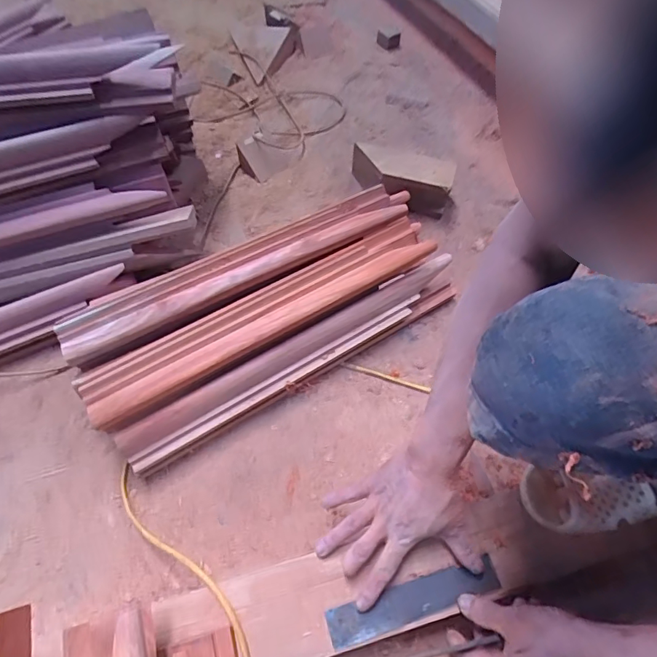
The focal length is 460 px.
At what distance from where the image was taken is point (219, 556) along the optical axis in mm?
582

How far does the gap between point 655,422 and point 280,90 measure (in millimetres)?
1006

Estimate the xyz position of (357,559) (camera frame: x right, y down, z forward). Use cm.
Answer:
(3.1, 25.0, 49.9)

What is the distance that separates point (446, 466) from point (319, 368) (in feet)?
0.833

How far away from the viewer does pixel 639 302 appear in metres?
0.276

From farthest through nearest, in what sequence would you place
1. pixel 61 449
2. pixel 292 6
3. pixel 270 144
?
1. pixel 292 6
2. pixel 270 144
3. pixel 61 449

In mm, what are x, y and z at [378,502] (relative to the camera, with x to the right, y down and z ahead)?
(56, 195, 516)

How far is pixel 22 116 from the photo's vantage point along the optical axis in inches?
25.42

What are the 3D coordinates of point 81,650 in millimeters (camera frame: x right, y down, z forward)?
(-217, 283, 404)

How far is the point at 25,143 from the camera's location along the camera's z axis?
634 millimetres

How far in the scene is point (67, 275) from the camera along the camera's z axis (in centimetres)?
71.9

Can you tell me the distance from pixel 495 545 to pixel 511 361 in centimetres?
34.2

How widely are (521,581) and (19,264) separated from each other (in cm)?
80.3

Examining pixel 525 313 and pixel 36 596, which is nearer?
pixel 525 313

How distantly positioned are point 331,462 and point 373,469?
0.195 ft

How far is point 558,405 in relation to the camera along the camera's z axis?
0.866 ft

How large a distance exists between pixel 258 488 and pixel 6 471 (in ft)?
1.142

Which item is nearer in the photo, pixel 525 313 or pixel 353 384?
pixel 525 313

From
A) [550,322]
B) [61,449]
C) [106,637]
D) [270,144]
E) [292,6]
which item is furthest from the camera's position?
[292,6]

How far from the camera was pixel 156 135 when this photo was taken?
721mm

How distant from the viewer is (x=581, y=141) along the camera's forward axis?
327mm

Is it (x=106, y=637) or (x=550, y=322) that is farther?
(x=106, y=637)

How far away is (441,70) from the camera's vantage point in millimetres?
1102
